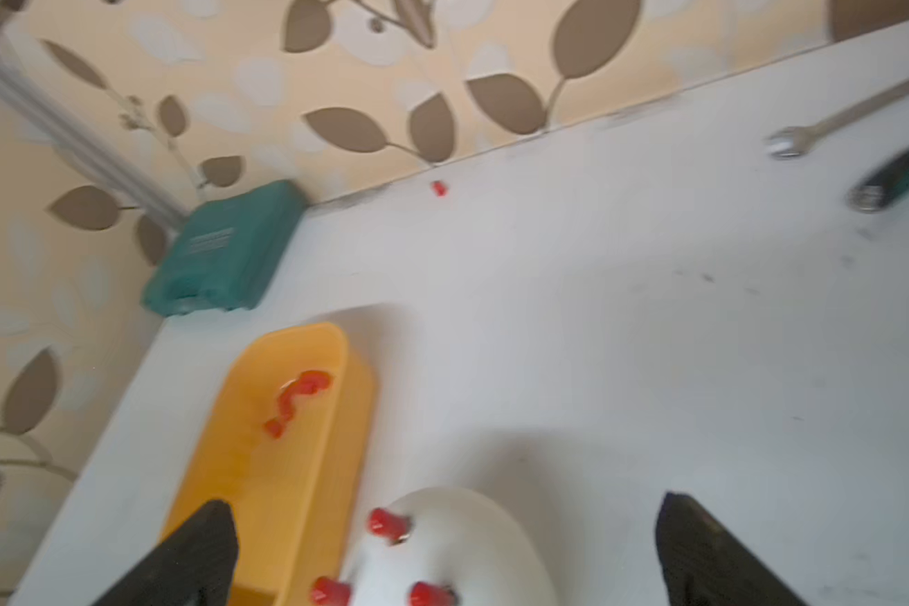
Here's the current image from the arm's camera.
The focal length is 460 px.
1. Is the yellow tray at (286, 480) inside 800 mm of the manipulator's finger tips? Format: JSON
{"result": true}
